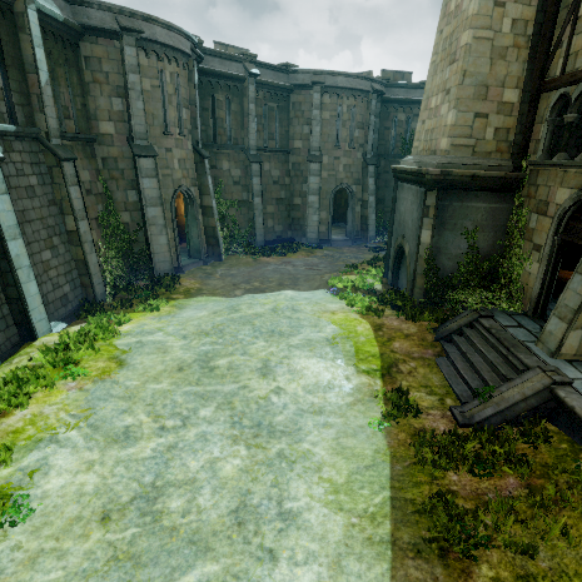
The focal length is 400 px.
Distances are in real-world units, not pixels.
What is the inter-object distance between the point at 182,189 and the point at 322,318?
36.2 feet

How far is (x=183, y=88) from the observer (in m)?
19.8

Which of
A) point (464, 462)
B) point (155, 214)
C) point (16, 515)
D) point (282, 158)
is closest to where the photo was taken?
point (16, 515)

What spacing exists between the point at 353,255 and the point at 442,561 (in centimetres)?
2037

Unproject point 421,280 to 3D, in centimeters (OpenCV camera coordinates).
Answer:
(467, -33, 1398)

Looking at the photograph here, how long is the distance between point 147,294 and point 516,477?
14072mm

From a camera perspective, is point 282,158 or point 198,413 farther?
point 282,158

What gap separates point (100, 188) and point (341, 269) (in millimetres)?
11130

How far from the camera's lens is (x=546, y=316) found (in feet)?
38.5

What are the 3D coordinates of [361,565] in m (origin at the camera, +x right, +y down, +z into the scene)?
(1.02, 3.96, 5.42)

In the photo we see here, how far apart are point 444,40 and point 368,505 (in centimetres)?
1505

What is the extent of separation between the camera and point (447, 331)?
39.2ft

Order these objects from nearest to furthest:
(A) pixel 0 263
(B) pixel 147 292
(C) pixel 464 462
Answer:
(C) pixel 464 462
(A) pixel 0 263
(B) pixel 147 292

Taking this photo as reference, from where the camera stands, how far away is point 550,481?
630 centimetres

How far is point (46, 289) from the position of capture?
13.4m

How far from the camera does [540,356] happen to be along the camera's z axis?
917cm

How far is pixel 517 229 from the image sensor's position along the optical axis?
40.9 ft

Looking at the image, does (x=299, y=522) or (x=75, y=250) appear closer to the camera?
(x=299, y=522)

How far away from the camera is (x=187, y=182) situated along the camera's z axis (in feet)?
67.2

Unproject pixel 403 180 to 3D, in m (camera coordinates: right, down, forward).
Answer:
(4.58, -4.38, 16.18)

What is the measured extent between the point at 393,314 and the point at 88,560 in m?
10.9

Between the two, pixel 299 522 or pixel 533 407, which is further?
pixel 533 407

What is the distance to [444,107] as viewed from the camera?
13367 millimetres
